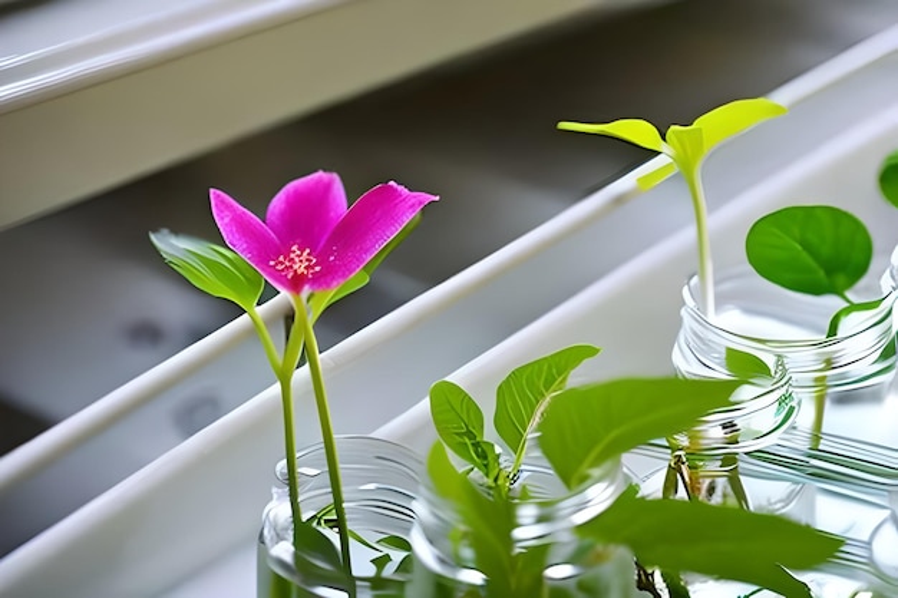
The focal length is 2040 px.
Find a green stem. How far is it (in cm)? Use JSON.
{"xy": [324, 429], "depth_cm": 64.6}
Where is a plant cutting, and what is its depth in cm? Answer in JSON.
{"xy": [690, 169], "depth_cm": 75.6}
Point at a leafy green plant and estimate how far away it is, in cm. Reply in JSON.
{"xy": [312, 283], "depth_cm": 63.7}
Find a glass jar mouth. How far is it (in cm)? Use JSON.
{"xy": [537, 502], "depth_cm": 59.1}
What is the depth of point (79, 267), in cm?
100.1
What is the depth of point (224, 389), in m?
0.94
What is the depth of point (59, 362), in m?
0.98
